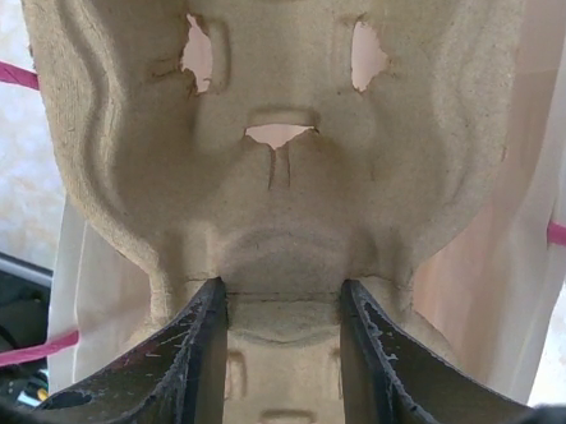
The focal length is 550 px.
The bag seen at (507, 287) and the brown pulp cup carrier seen at (277, 95) sit about 89 millimetres from each other.
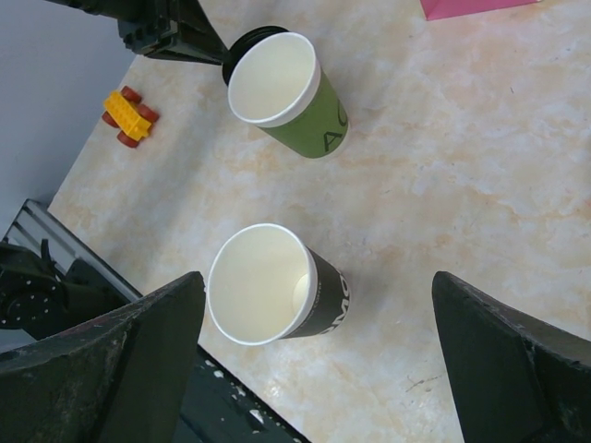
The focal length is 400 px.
The black cup seen at (279, 286) and the spot at (352, 351) sit about 89 millimetres from each other.
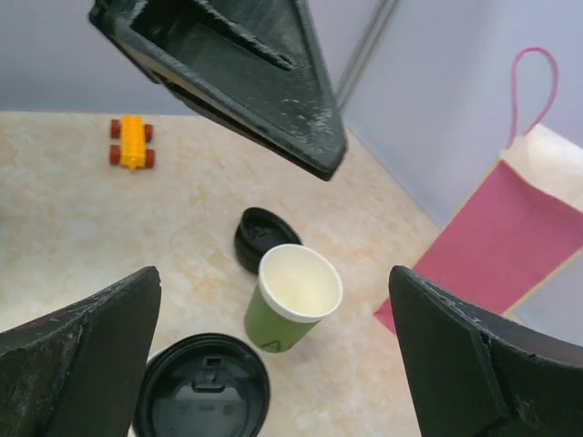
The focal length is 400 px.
The loose black lid seen at (261, 238) and the spot at (411, 213) sit about 373 millimetres from each other.
